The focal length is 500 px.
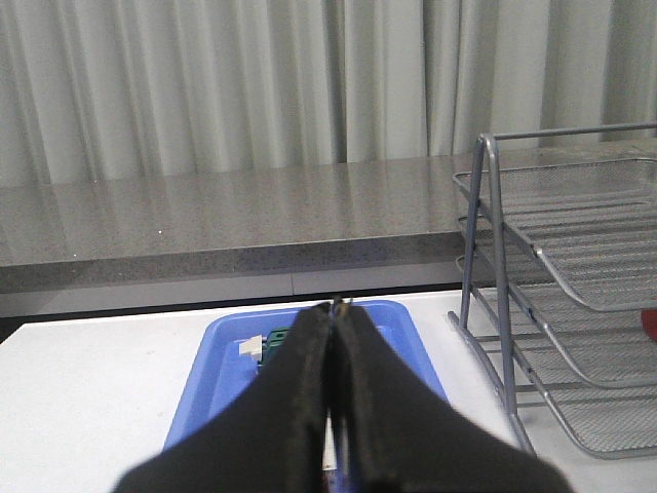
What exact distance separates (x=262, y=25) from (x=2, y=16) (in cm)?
62.4

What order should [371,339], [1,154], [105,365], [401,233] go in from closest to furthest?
[371,339]
[105,365]
[401,233]
[1,154]

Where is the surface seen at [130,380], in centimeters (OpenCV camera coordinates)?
(-23.8, 18.7, 60.7)

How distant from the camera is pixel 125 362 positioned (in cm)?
64.7

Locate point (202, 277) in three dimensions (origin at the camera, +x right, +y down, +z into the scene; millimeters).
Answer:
(-192, 82, 762)

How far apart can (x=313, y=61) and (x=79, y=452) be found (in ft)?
3.189

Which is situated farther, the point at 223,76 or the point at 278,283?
the point at 223,76

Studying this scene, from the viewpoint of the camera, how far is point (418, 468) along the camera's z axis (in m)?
0.060

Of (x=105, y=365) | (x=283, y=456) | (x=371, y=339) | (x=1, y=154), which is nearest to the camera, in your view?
(x=283, y=456)

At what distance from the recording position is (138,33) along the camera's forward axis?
1.207 metres

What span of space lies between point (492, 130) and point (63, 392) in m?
1.126

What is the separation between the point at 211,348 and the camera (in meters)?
0.612

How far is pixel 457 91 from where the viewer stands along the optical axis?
4.137 feet

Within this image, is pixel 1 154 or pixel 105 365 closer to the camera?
pixel 105 365

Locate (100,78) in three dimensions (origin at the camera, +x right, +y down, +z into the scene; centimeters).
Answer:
(-55.9, -35.4, 123.7)

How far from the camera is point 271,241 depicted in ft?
2.489

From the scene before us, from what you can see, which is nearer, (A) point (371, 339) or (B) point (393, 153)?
(A) point (371, 339)

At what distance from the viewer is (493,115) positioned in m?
1.306

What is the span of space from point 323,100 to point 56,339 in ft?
2.619

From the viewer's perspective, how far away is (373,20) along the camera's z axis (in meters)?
1.220

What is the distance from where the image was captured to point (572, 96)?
1286mm

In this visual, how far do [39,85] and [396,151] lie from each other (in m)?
0.898

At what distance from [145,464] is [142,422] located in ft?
1.742
